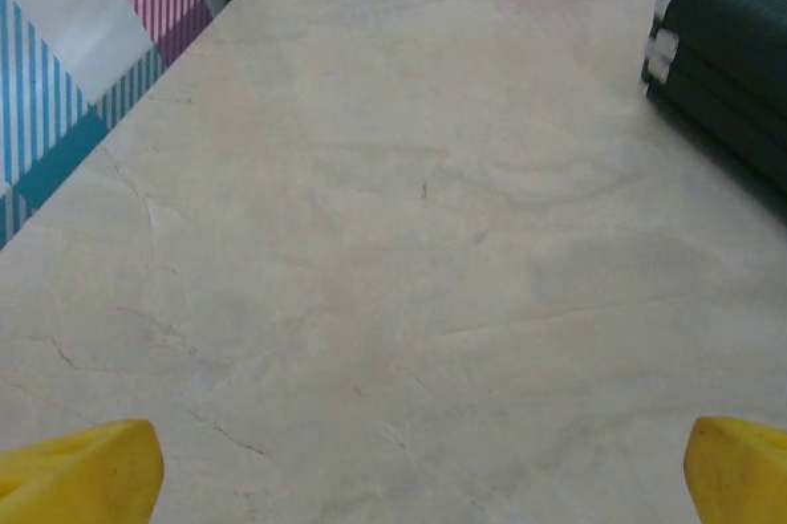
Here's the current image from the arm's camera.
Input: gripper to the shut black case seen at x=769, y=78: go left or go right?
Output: Right, no doubt.
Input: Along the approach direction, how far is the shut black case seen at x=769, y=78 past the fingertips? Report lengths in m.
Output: Around 0.138 m to go.
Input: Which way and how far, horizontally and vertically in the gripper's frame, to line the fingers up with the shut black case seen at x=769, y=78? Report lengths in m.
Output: Move the gripper 0.134 m right and 0.046 m up.
